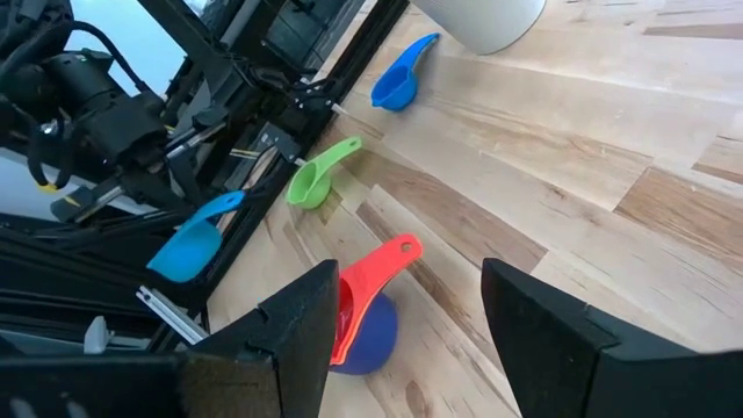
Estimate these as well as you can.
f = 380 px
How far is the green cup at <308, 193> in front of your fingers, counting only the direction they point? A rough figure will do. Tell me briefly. Around 386 millimetres to go.
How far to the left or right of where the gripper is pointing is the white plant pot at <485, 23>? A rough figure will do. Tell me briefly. 96 millimetres to the right, roughly.
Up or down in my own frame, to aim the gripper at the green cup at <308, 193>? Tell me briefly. It's down.
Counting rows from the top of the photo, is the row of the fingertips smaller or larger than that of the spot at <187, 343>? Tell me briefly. The row number is smaller for the fingertips.
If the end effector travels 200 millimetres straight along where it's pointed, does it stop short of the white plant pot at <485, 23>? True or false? true
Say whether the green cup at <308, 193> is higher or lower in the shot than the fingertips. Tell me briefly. In the shot, the green cup at <308, 193> appears higher than the fingertips.
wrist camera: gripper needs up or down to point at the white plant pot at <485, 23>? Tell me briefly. I'd say up.
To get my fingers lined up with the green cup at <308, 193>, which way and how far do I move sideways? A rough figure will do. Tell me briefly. From here, 104 millimetres to the left.
